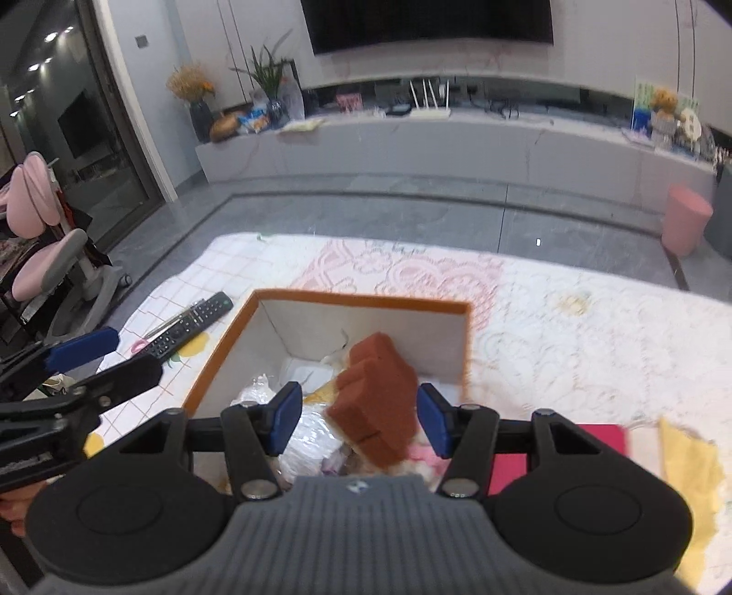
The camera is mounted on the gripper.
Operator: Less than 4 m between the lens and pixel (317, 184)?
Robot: Yep.
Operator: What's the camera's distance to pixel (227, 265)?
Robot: Roughly 0.59 m.
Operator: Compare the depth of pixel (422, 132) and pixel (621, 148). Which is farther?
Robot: Pixel (422, 132).
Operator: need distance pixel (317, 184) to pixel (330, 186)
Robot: Roughly 0.10 m.
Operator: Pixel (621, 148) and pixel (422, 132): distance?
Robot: Roughly 0.93 m.
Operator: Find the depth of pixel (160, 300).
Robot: Roughly 0.56 m.
